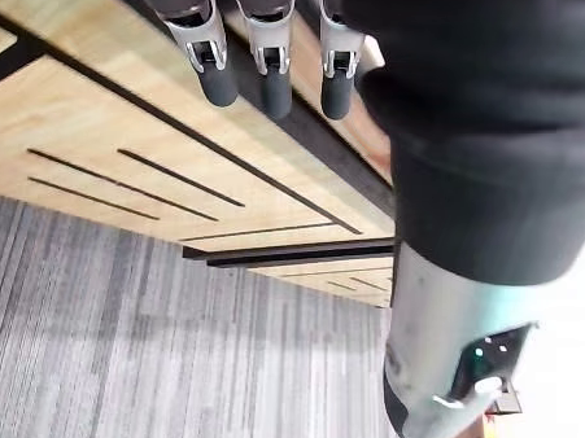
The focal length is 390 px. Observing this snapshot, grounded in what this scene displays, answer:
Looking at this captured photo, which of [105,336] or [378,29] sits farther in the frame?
[105,336]

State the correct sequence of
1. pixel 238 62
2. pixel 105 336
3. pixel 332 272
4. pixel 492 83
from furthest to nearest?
pixel 332 272 → pixel 105 336 → pixel 238 62 → pixel 492 83

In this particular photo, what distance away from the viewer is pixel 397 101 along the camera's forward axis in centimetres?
6.6

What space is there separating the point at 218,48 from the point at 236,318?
963 millimetres

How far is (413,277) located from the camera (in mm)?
89

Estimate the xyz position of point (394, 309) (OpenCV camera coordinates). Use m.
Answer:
(0.027, 0.024, 0.103)

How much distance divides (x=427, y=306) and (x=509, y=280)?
0.02m

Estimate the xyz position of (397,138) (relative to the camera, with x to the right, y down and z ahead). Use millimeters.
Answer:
(19, -15, 70)

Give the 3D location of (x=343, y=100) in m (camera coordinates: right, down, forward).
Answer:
(0.022, -0.052, 0.168)

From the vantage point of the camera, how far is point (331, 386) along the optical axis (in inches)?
53.91

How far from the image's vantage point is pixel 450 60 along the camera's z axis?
2.15 inches

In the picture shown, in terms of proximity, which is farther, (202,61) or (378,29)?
(202,61)

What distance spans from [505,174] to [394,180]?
0.03 m

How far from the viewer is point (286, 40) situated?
14.8cm

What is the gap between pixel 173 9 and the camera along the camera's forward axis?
0.11 metres

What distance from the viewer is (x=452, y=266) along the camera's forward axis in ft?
0.26

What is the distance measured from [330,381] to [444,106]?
1.43 meters

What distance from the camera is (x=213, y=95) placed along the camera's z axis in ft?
0.54

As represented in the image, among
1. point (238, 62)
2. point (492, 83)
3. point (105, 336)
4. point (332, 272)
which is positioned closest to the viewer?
point (492, 83)

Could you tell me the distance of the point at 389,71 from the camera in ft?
0.22

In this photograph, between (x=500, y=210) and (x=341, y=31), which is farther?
(x=341, y=31)

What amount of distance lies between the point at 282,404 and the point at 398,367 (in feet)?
3.74
